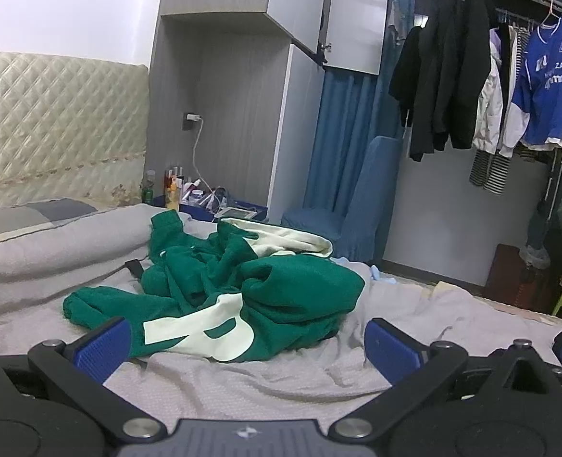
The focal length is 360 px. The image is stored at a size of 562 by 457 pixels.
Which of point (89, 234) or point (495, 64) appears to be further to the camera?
point (495, 64)

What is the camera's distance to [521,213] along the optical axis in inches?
92.41

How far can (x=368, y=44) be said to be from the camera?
7.394ft

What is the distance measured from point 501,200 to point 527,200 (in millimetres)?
230

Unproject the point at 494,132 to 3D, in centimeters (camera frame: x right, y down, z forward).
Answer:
(114.6, -51.5, 165.0)

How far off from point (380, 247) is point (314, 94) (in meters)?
1.157

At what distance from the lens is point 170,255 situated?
2.579 ft

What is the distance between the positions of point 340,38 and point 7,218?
7.599 ft

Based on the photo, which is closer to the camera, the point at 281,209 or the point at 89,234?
the point at 89,234

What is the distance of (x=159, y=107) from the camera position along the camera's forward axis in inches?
59.43

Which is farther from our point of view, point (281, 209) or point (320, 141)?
point (320, 141)

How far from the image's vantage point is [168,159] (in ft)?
5.493

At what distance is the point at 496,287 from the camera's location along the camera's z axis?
2.304m

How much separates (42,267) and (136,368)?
0.993ft

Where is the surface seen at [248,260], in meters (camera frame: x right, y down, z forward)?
(-0.062, 0.062, 0.694)

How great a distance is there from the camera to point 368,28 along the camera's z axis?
2.220m

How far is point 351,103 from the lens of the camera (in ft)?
8.016

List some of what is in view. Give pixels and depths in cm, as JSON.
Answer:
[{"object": "green sweatshirt", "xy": [221, 296], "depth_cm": 60.2}, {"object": "grey bedspread", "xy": [9, 282], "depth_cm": 53.1}]
